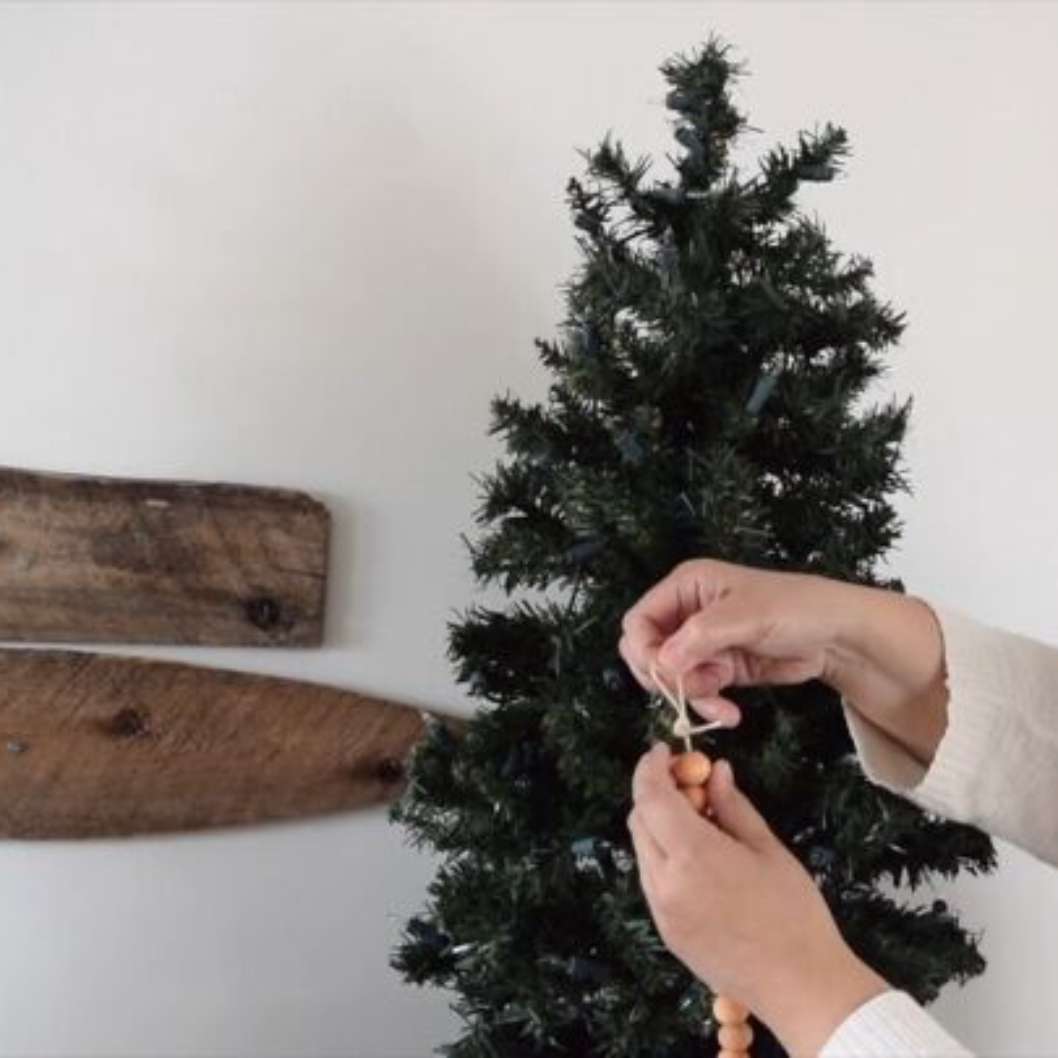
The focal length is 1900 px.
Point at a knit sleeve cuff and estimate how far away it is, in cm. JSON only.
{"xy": [962, 724], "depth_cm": 91.1}
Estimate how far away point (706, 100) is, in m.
1.016
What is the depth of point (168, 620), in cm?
122.6
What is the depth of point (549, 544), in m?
1.021
